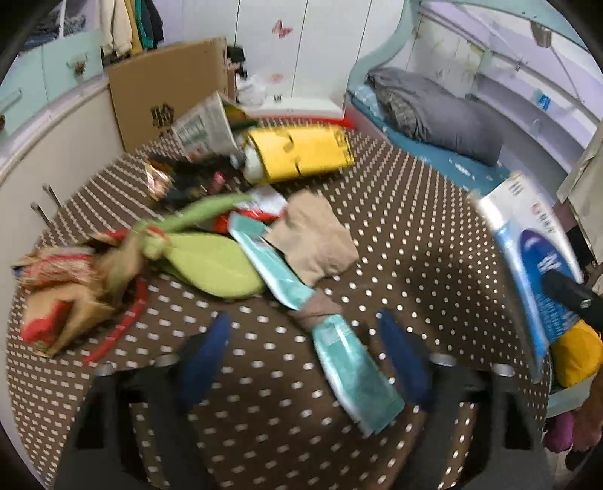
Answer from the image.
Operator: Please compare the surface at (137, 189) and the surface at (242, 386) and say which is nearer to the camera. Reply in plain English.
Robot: I'd say the surface at (242, 386).
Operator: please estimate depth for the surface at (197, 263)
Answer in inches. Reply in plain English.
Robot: Approximately 4.8 inches.
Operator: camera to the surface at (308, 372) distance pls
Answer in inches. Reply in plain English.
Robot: Roughly 4.5 inches.
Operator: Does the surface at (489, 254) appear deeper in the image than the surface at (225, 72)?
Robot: no
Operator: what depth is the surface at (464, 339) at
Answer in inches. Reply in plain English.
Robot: Looks like 5.2 inches.
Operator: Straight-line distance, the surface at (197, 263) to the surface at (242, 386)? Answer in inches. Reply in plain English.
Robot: ~2.8 inches
